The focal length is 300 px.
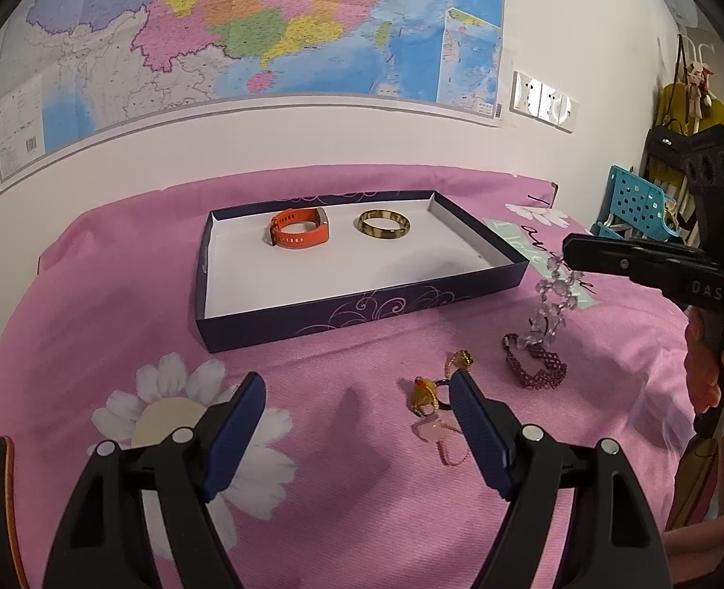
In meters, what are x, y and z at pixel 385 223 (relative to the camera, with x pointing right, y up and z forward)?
(0.029, 0.088, 0.357)

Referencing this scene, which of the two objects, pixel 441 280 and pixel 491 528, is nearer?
pixel 491 528

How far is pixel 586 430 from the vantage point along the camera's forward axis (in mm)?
148

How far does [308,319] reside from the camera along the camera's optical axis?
19.9cm

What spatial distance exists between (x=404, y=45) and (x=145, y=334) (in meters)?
0.487

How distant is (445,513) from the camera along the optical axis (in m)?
0.116

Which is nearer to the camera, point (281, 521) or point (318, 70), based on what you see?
point (281, 521)

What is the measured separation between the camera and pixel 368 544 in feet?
0.336

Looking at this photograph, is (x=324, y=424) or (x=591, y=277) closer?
(x=324, y=424)

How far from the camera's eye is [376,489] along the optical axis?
0.417 ft

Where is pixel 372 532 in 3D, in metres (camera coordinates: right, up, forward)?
(0.006, -0.114, 0.107)

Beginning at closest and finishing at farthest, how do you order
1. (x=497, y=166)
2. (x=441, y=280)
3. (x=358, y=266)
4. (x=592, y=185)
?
(x=441, y=280) → (x=358, y=266) → (x=497, y=166) → (x=592, y=185)

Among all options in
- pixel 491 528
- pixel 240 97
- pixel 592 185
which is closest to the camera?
pixel 491 528

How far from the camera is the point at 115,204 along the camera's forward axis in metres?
0.299

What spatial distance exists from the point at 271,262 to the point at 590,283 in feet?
1.272

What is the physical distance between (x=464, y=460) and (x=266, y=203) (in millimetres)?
315

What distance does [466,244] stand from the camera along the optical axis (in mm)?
341

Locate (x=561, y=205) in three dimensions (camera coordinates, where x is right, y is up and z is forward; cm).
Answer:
(55.6, 24.9, 66.2)

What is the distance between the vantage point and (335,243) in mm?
309

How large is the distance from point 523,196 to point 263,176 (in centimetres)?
51.6

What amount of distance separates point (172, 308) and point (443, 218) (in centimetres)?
33.7

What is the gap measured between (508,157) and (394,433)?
1.923 ft

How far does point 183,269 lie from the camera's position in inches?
10.10
